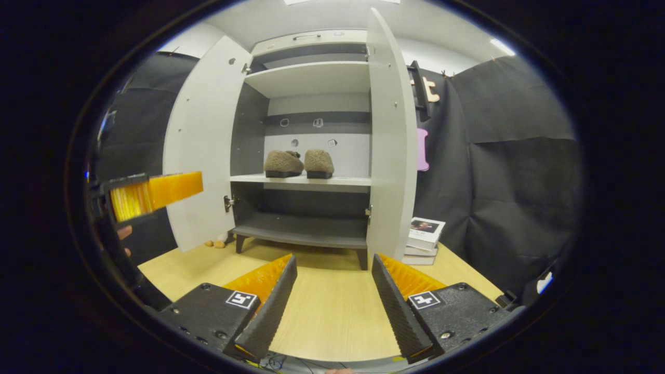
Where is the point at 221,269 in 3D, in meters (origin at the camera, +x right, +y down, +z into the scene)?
(-0.366, 0.289, 0.396)

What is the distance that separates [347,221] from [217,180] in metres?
0.49

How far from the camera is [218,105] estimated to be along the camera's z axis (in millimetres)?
362

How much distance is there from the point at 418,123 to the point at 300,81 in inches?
29.54

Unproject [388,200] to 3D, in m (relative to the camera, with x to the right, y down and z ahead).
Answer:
(0.085, 0.016, 0.250)

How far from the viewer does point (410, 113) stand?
0.529 feet

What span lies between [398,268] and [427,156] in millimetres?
997

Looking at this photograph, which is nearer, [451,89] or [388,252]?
[388,252]

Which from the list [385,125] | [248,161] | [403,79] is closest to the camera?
[403,79]

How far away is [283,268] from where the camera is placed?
0.12 metres

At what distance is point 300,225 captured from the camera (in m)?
0.58

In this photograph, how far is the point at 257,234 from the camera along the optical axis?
47.3 centimetres

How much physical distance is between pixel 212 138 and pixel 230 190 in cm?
21.2

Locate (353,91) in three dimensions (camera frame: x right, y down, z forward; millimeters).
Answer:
(87, -512, 622)

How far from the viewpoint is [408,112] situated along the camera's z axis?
16.1cm

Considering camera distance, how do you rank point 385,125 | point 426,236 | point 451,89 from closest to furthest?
point 385,125, point 426,236, point 451,89

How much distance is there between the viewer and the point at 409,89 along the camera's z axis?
0.15 m

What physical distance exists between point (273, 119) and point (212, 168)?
0.45 meters

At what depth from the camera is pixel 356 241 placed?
45.5 cm

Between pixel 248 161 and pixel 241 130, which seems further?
pixel 248 161

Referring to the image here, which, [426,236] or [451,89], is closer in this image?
[426,236]

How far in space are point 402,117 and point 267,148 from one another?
70.1 cm

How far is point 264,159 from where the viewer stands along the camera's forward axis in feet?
2.41
